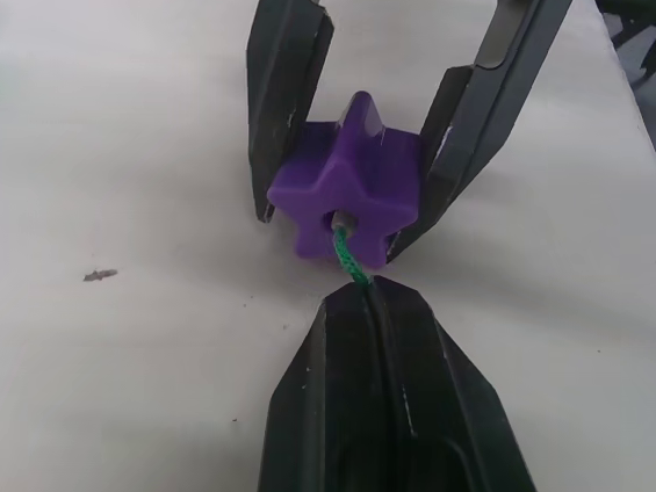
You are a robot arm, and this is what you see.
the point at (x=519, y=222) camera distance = 134 mm
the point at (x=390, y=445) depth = 60 mm
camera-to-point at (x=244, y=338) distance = 101 mm
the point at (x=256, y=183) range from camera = 105 mm
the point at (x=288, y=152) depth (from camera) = 102 mm
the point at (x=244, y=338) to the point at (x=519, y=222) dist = 86 mm
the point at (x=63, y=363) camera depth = 93 mm
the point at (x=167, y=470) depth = 83 mm
